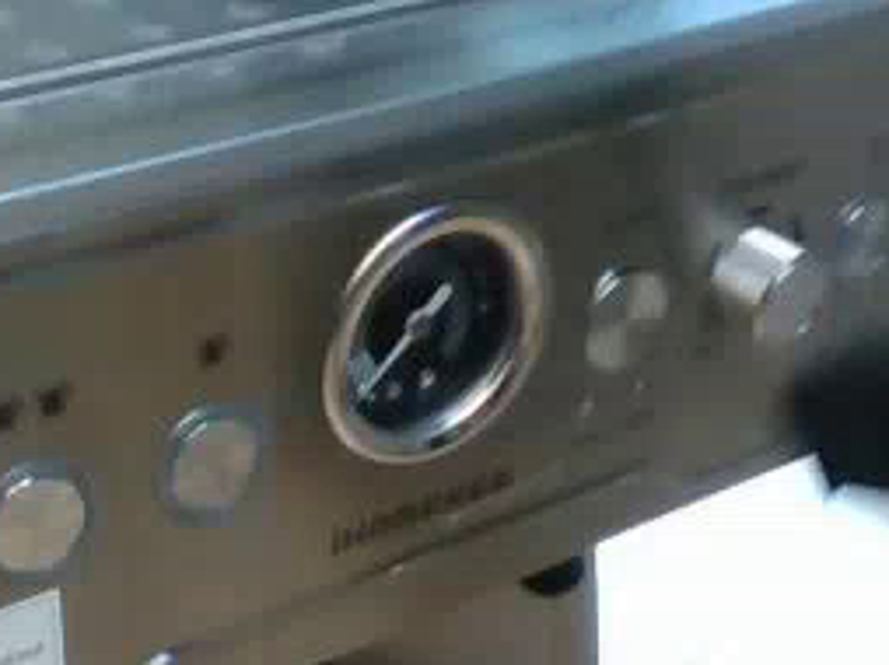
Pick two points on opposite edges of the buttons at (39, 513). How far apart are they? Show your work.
Physical size ≈ 1.6 cm
Endpoints: (23, 576), (49, 475)
Size in the image = √((49 - 23)² + (576 - 475)²) = 104 px
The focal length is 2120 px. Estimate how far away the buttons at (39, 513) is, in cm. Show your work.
Distance = focal length × physical size / size in the image = 2120 × 1.6 / 104 = 32.6 cm
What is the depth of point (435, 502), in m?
0.355
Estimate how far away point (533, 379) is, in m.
0.358
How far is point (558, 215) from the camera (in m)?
0.345
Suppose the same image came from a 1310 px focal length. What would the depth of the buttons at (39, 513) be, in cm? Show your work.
Distance = focal length × physical size / size in the image = 1310 × 1.6 / 104 = 20.2 cm
